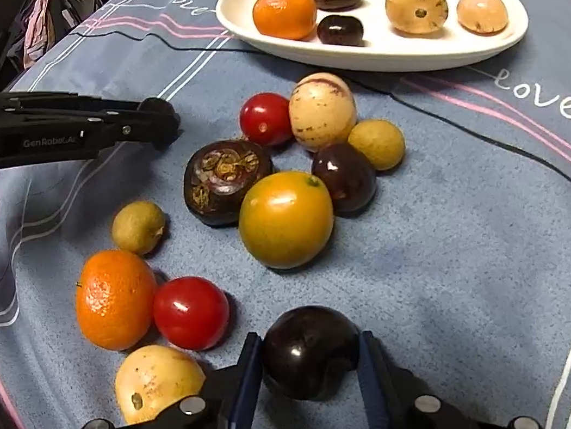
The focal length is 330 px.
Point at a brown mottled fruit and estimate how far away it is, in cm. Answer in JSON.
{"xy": [227, 181], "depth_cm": 14.7}
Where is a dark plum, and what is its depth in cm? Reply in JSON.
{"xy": [309, 360], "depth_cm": 10.7}
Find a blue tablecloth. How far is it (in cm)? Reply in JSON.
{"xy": [479, 256], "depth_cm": 13.5}
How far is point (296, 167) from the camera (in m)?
0.170
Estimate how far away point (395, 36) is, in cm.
20.2
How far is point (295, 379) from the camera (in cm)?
10.6
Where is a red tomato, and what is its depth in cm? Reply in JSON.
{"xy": [191, 313], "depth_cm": 12.0}
